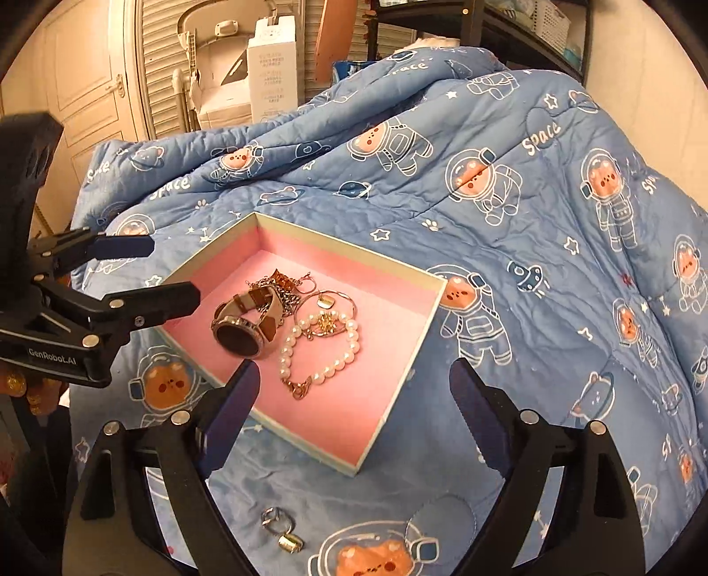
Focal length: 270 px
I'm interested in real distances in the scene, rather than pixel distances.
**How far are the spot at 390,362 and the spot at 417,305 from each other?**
0.057 m

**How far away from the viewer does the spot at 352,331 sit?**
0.215 m

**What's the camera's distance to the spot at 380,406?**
0.180 m

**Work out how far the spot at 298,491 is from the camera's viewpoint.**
0.133 m

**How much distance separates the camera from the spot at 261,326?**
0.185 m

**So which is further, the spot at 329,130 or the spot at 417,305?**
the spot at 329,130

